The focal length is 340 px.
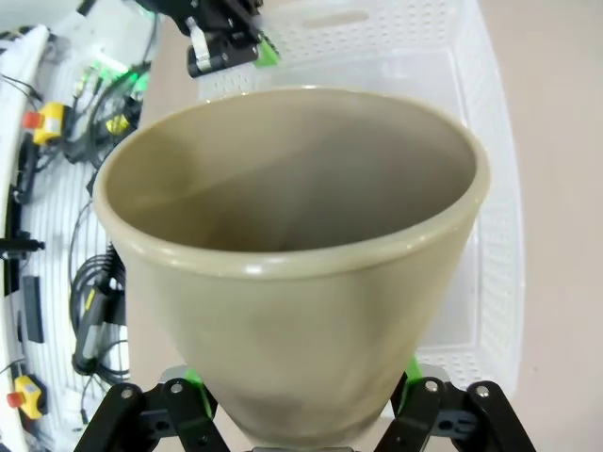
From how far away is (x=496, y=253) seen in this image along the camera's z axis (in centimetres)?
25.3

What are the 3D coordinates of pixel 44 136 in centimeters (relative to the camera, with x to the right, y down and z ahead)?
(-53.1, -21.1, 53.8)

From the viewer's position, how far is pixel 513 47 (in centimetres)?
25.5

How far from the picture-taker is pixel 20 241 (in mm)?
443

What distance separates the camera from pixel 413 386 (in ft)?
0.313

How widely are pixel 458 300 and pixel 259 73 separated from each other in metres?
0.281

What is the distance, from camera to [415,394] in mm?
91

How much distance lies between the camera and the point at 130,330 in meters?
0.340

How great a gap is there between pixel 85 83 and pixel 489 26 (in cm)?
65.2

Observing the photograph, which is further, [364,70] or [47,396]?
[47,396]

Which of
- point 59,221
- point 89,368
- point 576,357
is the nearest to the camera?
point 576,357

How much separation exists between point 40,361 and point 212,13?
0.798 metres

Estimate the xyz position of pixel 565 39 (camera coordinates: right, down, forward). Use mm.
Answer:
(278, -211, 238)

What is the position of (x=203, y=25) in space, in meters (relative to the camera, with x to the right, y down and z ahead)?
(-0.061, -0.132, 0.177)

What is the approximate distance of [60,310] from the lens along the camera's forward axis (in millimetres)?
563

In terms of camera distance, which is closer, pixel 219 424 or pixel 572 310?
pixel 572 310

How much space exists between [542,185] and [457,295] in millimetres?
124

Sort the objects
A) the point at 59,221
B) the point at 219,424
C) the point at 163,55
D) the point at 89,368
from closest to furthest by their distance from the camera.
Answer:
the point at 219,424, the point at 163,55, the point at 89,368, the point at 59,221

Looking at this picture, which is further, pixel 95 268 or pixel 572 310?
pixel 95 268

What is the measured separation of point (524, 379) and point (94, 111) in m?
0.730

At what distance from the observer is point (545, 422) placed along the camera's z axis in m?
0.227

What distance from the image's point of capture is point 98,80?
0.508m

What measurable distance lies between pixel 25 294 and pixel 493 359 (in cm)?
85.2
